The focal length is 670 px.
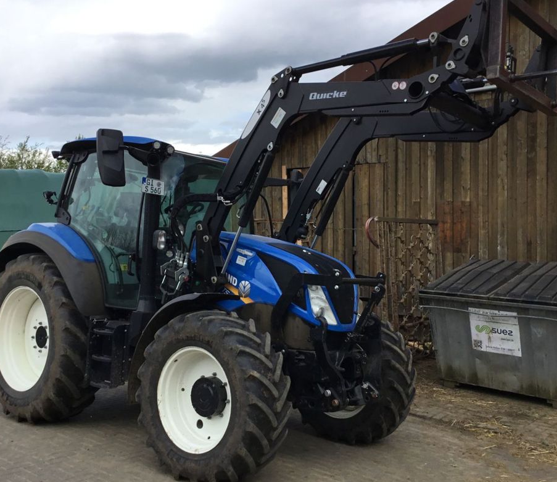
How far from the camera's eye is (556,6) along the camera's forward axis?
7.67 meters

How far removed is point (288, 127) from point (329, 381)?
1.80 m

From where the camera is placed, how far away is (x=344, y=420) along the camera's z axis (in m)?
5.20

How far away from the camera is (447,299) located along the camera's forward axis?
7.06 meters

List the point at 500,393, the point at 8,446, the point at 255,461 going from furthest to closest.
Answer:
the point at 500,393, the point at 8,446, the point at 255,461

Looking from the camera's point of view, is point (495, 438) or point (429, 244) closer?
point (495, 438)

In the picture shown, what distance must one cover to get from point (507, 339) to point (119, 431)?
3849 mm

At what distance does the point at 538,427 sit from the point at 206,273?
10.8 feet

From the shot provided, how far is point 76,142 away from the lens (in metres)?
5.71

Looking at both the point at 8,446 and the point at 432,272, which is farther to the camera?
the point at 432,272

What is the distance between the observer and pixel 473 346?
6966 millimetres

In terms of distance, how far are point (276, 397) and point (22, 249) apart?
10.7 ft

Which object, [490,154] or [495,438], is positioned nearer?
[495,438]

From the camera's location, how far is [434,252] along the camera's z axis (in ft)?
28.2

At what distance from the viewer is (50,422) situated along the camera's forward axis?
18.0 ft

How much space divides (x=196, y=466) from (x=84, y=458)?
1.01 metres

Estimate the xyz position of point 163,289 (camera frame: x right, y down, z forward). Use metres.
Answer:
(-0.87, 0.37, 5.03)

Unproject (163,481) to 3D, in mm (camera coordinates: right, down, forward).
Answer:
(-741, 1548, 4310)

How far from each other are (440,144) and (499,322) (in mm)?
2945

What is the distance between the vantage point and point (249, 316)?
15.5 ft

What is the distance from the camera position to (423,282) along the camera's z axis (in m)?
8.60

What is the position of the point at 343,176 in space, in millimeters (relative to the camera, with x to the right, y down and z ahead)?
(534, -529, 5501)

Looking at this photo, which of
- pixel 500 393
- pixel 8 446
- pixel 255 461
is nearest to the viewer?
pixel 255 461
